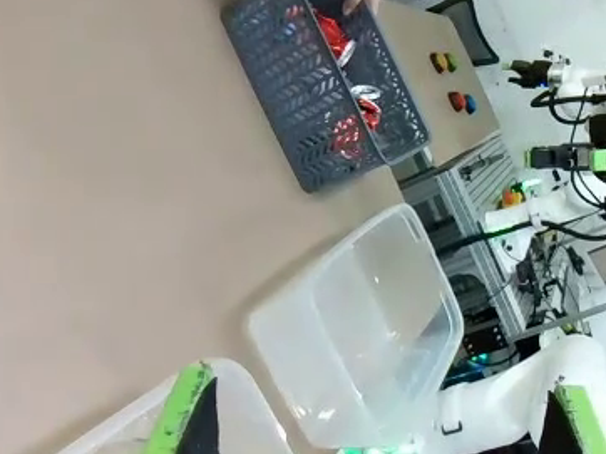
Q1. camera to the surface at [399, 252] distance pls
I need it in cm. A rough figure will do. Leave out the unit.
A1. 99

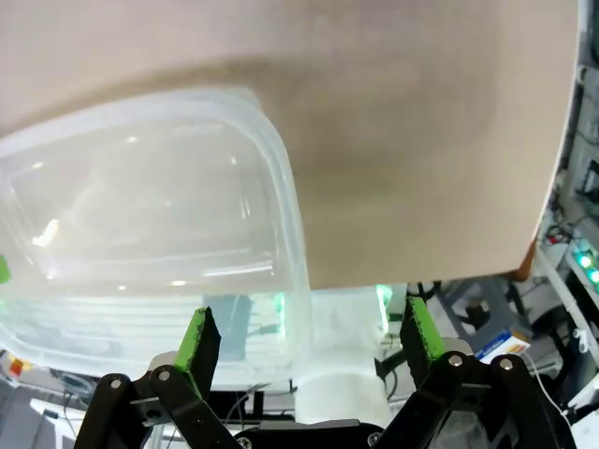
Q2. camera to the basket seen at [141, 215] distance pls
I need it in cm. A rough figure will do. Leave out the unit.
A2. 27

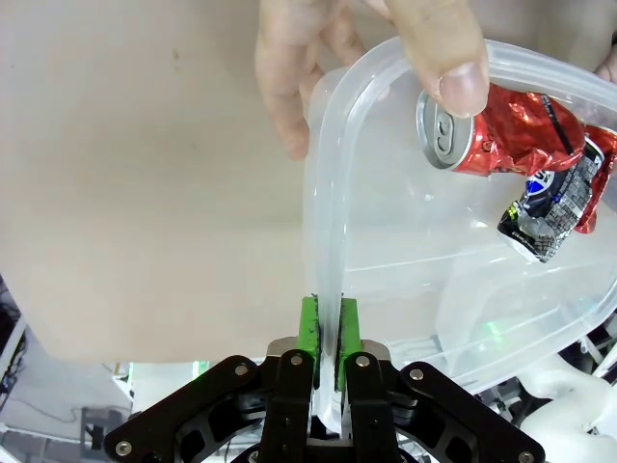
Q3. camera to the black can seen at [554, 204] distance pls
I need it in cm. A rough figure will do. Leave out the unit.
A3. 23

